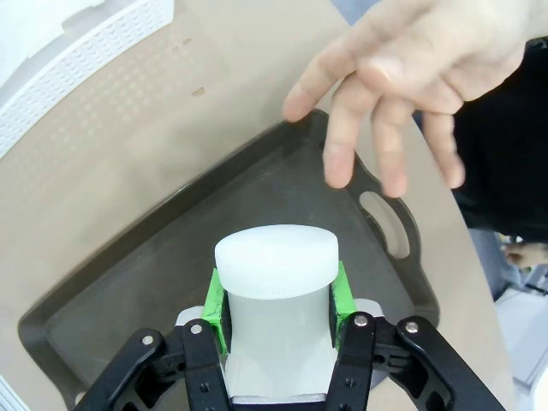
* **depth to the point at (74, 14):** 9.4 inches
* **more remote of the point at (121, 141) and the point at (242, 277):** the point at (121, 141)
* **distance to the point at (357, 148) minus distance to the point at (116, 140):** 1.7 inches
* **the point at (259, 77) z distance from camera:** 11.2 inches
* **distance from camera to the point at (27, 235):** 9.7 inches
